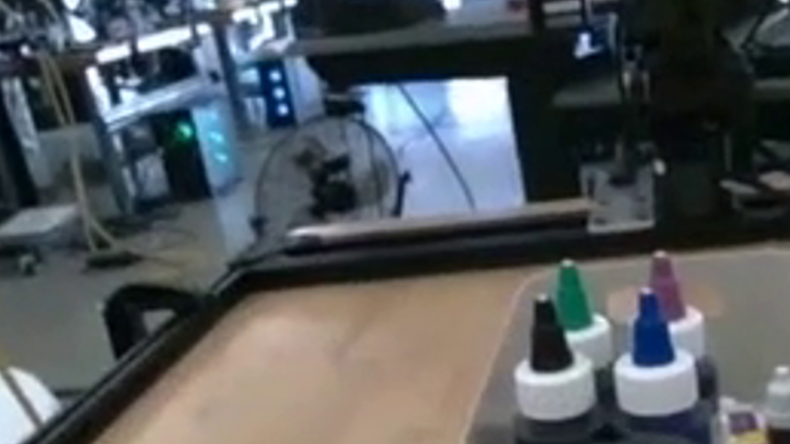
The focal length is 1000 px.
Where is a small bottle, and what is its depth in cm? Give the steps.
Pixel: (549, 375)
Edge pixels: (515, 381), (592, 381)
Span in pixels = 592 - 515 = 77 px
Physical span ≈ 2.6 cm
Distance = focal length · physical span / span in pixels = 1000 · 2.6 / 77 = 33.8 cm
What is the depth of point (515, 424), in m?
0.347
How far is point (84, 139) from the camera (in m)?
4.286
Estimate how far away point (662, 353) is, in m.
0.329
